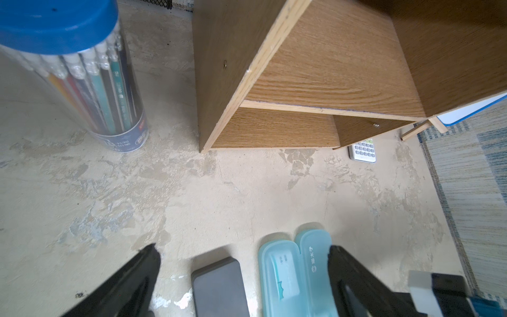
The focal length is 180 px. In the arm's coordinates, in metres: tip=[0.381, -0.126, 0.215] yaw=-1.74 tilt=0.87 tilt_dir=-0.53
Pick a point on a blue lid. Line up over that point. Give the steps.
Blue lid: pixel (62, 25)
Where the gripper would land: (195, 231)
Error right in the image ≈ -0.100 m
Error up in the image ≈ 0.102 m
Image right, in the arm's axes = (cos(yaw), sin(yaw)) = (cos(-1.74), sin(-1.74)) = (-0.168, -0.986)
Image up, in the arm's axes = (-sin(yaw), cos(yaw)) = (0.986, -0.168)
Move = error right × image right + error up × image up = -0.100 × (-0.168, -0.986) + 0.102 × (0.986, -0.168) = (0.117, 0.081) m
Target = tip + move = (0.381, -0.126) + (0.117, 0.081) = (0.498, -0.045) m
Distance to move = √(0.117² + 0.081²) = 0.142 m
Lined up before the move (within 0.02 m)? 0.142 ≥ 0.02, so no
